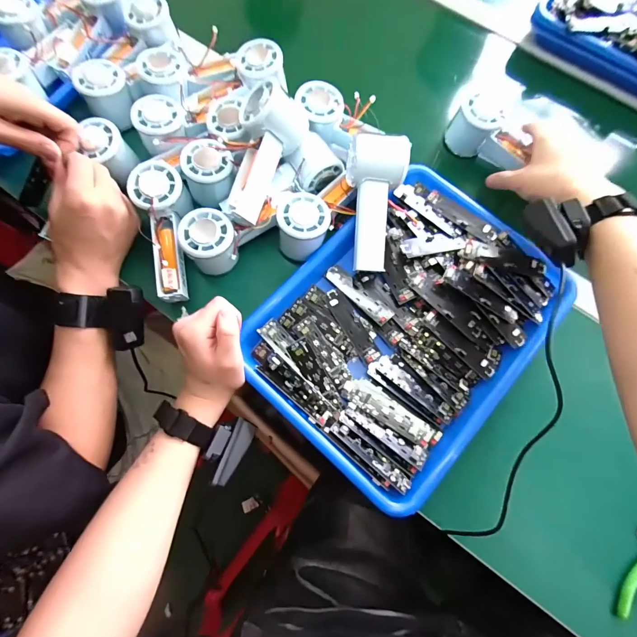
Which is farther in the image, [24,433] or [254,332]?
[254,332]

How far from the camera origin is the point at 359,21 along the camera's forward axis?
1.144 metres

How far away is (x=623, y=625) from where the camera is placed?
0.335 meters

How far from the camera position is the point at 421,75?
119.5 centimetres

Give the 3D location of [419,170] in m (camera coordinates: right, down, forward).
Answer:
(0.125, -0.182, 0.444)

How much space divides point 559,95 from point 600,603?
69.1 centimetres

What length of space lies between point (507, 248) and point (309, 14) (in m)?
1.177

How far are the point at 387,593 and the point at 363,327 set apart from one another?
0.300m

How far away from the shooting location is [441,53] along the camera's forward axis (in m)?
1.126

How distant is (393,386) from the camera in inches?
15.10

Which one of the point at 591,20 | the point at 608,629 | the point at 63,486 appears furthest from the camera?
the point at 591,20

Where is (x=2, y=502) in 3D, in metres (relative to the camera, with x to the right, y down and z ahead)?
(-0.224, 0.131, 0.255)

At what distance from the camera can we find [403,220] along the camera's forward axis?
0.437 m

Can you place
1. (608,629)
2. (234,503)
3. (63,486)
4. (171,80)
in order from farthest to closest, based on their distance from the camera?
(234,503) > (171,80) > (608,629) > (63,486)

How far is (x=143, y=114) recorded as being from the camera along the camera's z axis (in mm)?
422

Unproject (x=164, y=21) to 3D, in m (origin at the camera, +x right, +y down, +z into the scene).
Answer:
(-0.206, -0.398, 0.480)

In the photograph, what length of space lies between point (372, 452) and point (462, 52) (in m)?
1.261

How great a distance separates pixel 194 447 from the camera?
35.2 cm

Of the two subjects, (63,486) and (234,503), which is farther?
(234,503)

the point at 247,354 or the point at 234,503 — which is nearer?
the point at 247,354

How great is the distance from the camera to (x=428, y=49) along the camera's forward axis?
3.731 feet

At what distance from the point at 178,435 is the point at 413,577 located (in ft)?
1.226

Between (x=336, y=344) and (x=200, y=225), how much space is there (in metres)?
0.197
